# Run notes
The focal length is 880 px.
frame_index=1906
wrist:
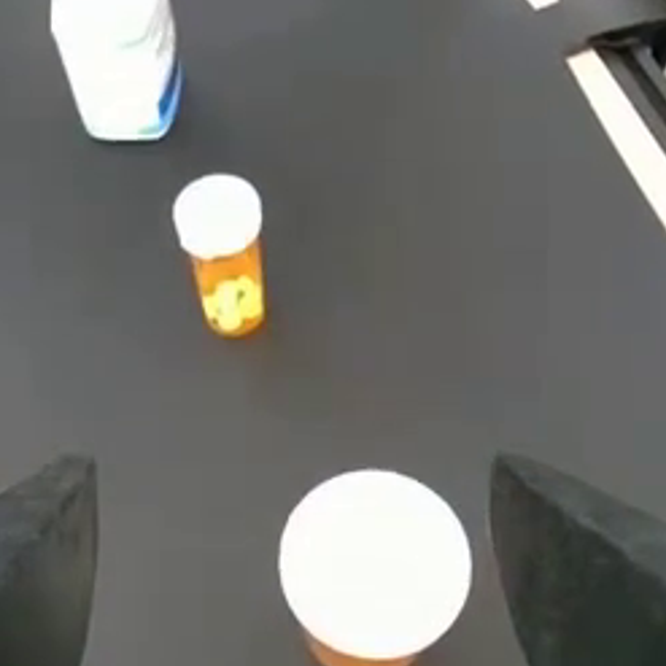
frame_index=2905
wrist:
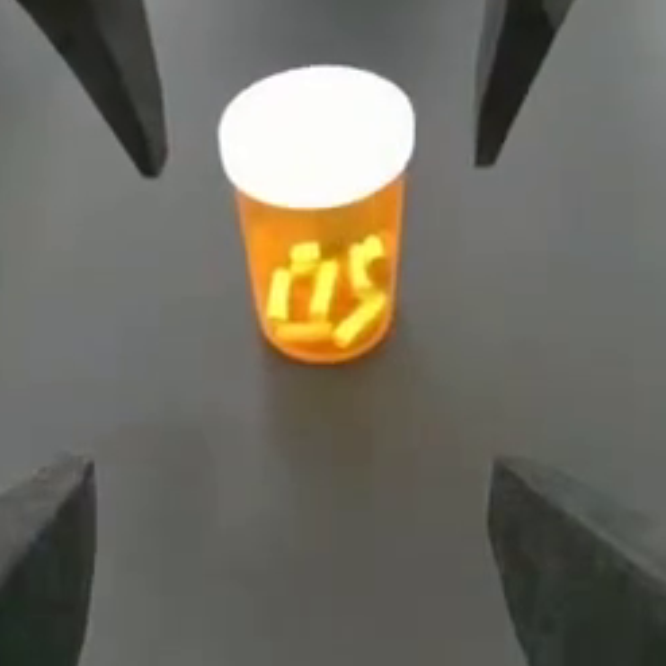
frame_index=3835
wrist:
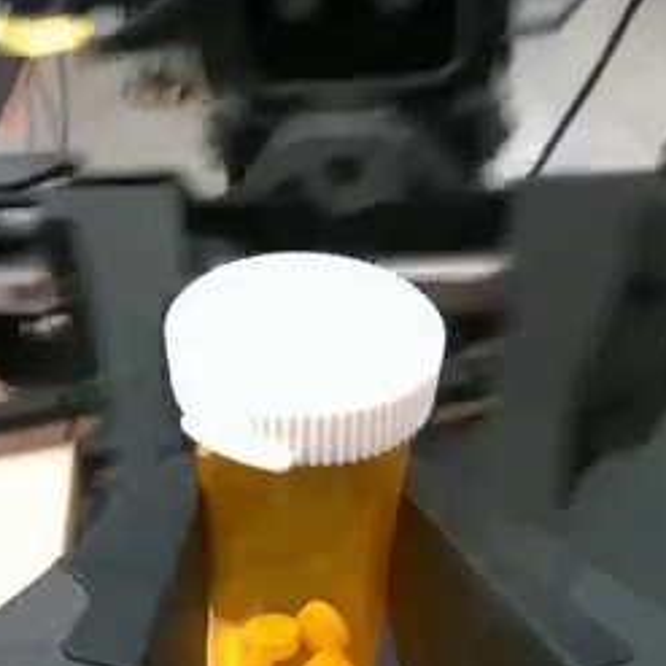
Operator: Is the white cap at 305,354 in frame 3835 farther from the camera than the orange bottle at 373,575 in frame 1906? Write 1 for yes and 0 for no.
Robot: 0
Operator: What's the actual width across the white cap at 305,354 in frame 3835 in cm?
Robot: 2.5 cm
